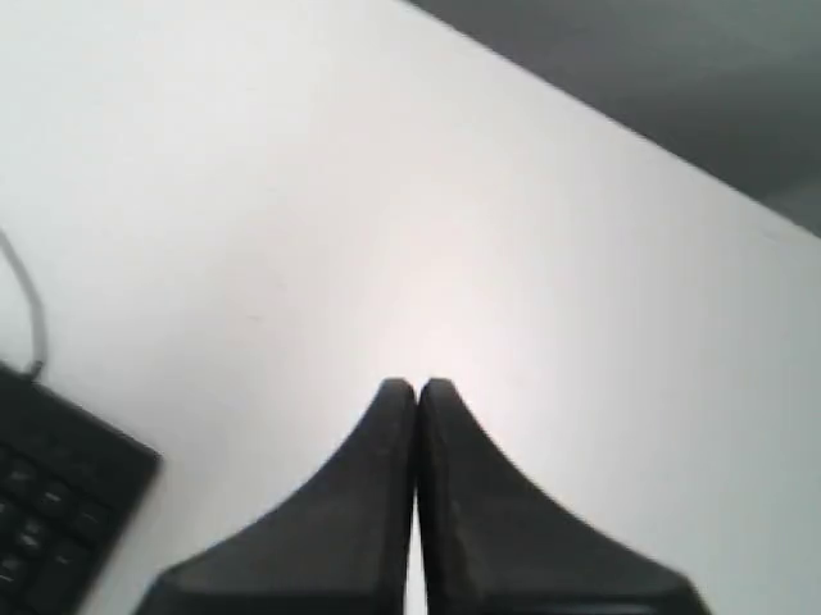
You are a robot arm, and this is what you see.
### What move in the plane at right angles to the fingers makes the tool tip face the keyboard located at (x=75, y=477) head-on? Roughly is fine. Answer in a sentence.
Adjust 0.17 meters left and 0.13 meters down.

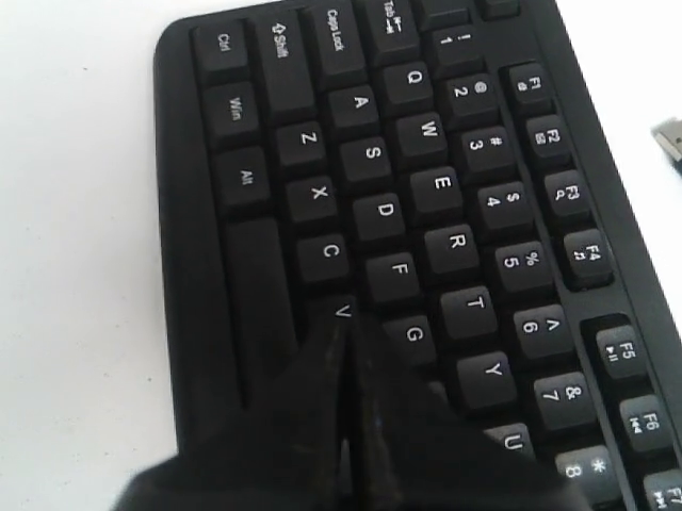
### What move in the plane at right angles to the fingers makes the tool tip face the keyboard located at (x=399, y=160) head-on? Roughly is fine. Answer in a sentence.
Adjust 0.02 meters right and 0.04 meters up.

